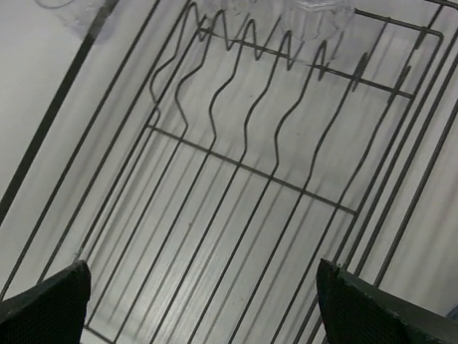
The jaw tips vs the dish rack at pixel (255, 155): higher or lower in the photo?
The jaw tips are lower in the photo.
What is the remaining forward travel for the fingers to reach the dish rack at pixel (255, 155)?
Roughly 19.6 cm ahead of the tips.
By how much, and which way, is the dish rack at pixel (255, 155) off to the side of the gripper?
4.9 cm right.
